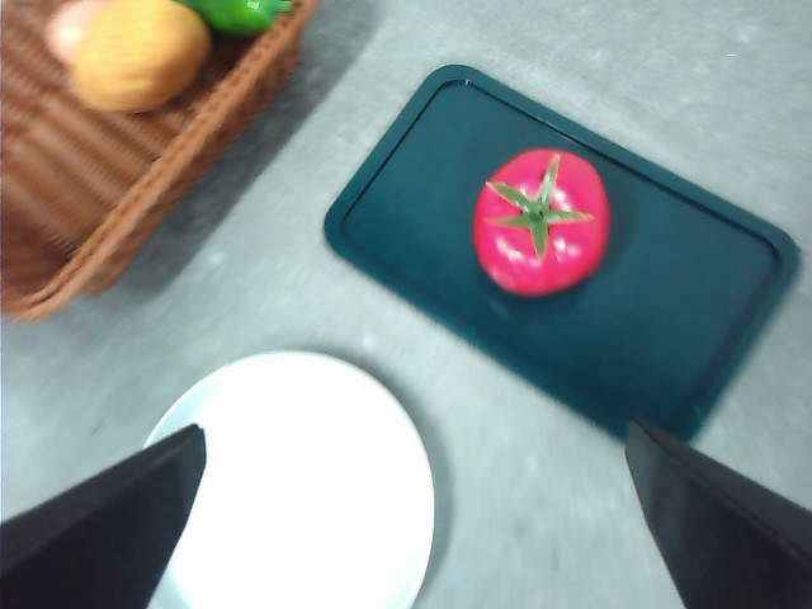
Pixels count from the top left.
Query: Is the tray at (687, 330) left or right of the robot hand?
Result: Going by the photo, right.
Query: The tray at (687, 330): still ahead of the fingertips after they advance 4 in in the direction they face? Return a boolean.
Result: true
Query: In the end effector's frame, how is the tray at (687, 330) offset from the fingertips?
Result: Go 6.3 in right, 2.6 in down and 8.1 in forward.
